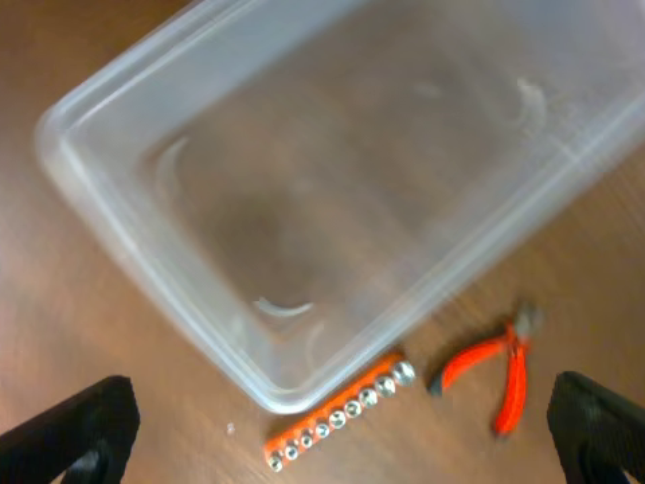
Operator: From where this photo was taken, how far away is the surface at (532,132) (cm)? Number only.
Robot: 34.5
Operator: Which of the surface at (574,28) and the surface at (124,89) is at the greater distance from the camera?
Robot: surface at (574,28)
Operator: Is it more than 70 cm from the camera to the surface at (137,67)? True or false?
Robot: false
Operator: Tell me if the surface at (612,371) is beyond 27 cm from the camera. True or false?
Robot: true
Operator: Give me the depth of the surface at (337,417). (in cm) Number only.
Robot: 31.5
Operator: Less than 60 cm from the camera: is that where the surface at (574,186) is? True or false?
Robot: true
